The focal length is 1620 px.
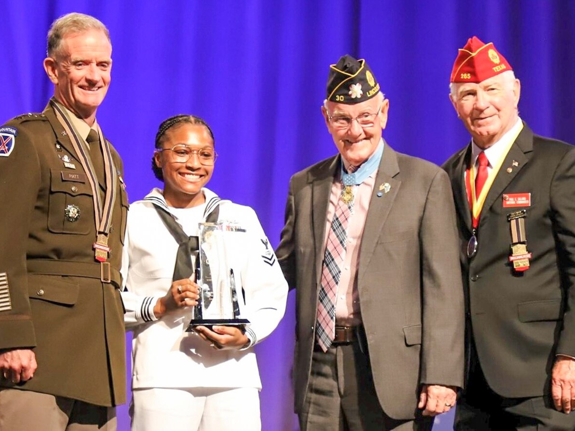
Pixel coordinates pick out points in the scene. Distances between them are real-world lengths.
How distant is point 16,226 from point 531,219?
1782 millimetres

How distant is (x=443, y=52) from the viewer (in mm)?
8895

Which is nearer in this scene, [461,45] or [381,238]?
[381,238]

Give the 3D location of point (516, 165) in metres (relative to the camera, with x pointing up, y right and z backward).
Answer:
(0.17, 0.77, -5.44)

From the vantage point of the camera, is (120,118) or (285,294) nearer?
(285,294)

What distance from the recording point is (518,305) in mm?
5239

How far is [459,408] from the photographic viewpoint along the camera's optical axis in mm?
5591

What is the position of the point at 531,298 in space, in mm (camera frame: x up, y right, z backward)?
(-268, 788, -5235)

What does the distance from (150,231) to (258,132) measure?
3.77 meters

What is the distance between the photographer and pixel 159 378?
4.97 meters

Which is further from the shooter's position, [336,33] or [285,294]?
[336,33]

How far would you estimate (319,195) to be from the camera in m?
5.66

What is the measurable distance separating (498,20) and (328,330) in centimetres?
399

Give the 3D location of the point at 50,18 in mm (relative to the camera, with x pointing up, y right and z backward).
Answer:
(1060, -1273, -8708)

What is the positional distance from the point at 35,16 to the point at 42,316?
14.7ft

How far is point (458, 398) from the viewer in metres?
5.56

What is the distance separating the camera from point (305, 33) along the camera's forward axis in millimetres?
9062

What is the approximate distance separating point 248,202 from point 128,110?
0.83 m

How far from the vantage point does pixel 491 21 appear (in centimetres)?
884

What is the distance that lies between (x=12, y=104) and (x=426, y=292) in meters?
4.03

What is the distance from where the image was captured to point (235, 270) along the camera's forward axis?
5.15 m
